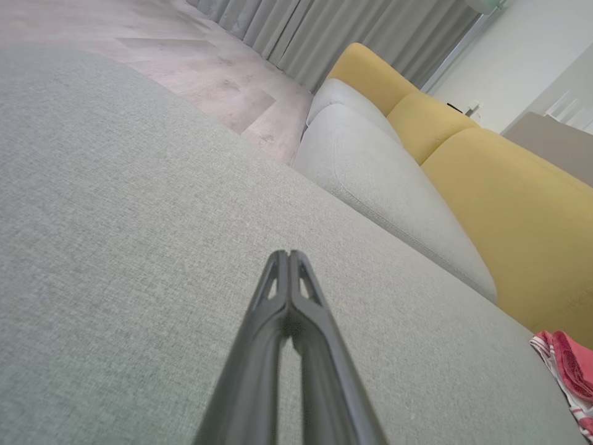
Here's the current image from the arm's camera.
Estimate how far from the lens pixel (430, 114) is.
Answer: ~1.891 meters
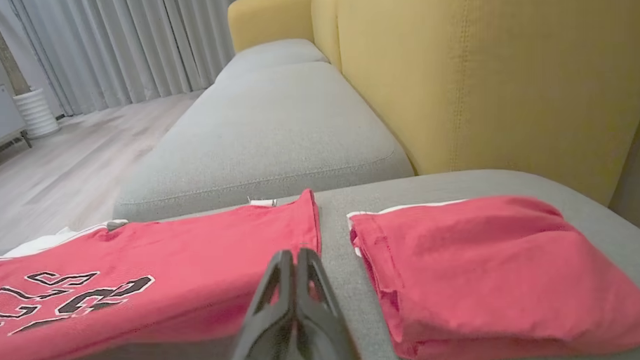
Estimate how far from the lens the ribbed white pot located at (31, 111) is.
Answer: ~2.668 meters
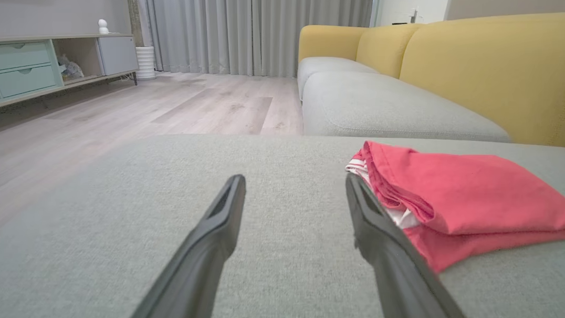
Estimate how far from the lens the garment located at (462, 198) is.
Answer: ~0.243 meters
